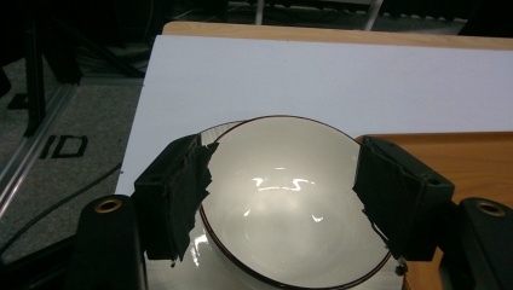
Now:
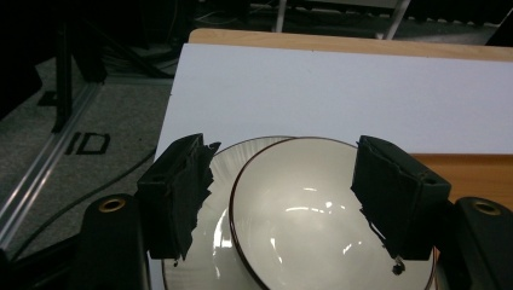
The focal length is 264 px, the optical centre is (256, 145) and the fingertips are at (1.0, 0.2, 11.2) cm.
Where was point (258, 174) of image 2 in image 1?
[231, 154]
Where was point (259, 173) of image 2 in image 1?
[233, 153]
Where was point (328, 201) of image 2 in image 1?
[301, 179]
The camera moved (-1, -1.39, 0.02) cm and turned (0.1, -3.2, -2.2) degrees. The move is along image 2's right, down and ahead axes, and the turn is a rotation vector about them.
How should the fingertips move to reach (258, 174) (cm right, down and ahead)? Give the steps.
In image 1: (231, 154)
Lens distortion: small
With the camera's turn undone = (231, 154) rotated by (-0.1, 3.2, 2.2) degrees = (245, 154)
Parallax in y = 154 − 174 = -20 px
Pixels from centre = 154 − 145 = 9 px
Depth = (focal length × move down − pixels from centre × move ahead) ÷ parallax = (264 × (-1.39) − 9 × 0.02) ÷ (-20) = (-366.96 − 0.18) ÷ (-20) = -367.14 ÷ (-20) = 18.4 cm
Right of the camera = (x − centre x) × depth ÷ focal length = (258 − 256) × 18.4 ÷ 264 = 0.1 cm
Down from the camera = (y − centre y) × depth ÷ focal length = (174 − 145) × 18.4 ÷ 264 = 2.0 cm
From the fingertips = (right, down, depth) − fingertips = (0.1, 2.0, 18.4) − (1.0, 0.2, 11.2) = (-0.9, 1.8, 7.2) cm
Between the fingers? no
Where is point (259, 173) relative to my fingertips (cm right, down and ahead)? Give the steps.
In image 1: (233, 153)
Lens distortion: small
With the camera's turn undone = (233, 153) rotated by (-0.1, 3.2, 2.2) degrees = (247, 153)
Parallax in y = 153 − 173 = -20 px
Pixels from centre = 153 − 145 = 8 px
Depth = (focal length × move down − pixels from centre × move ahead) ÷ parallax = (264 × (-1.39) − 8 × 0.02) ÷ (-20) = (-366.96 − 0.16) ÷ (-20) = -367.12 ÷ (-20) = 18.4 cm
Right of the camera = (x − centre x) × depth ÷ focal length = (259 − 256) × 18.4 ÷ 264 = 0.2 cm
Down from the camera = (y − centre y) × depth ÷ focal length = (173 − 145) × 18.4 ÷ 264 = 2.0 cm
From the fingertips = (right, down, depth) − fingertips = (0.2, 2.0, 18.4) − (1.0, 0.2, 11.2) = (-0.8, 1.8, 7.2) cm
Between the fingers? no
